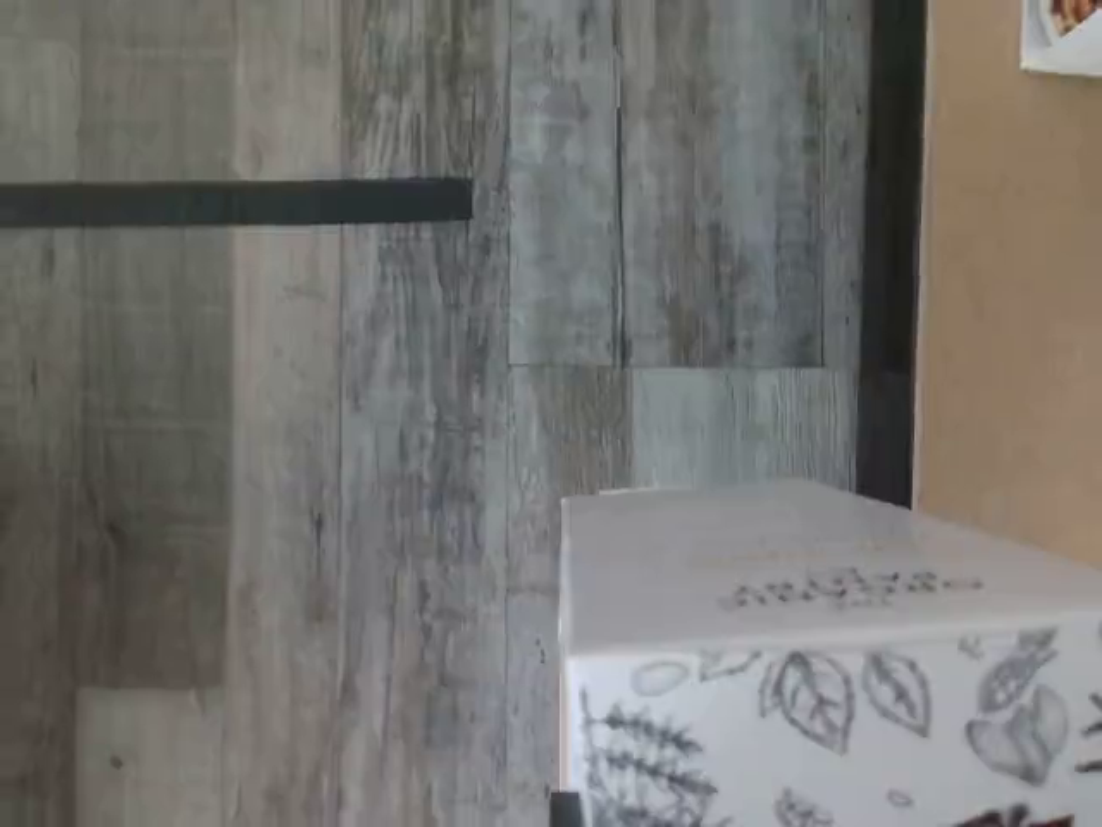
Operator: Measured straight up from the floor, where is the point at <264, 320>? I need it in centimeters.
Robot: 0.0 cm
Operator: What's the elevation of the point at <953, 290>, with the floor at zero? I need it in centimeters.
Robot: 7.2 cm
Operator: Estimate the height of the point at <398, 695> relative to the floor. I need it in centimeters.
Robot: 0.0 cm
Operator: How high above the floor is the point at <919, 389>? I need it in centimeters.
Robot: 7.0 cm
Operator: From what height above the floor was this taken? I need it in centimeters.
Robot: 44.4 cm
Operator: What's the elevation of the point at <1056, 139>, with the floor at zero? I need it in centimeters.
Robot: 7.4 cm
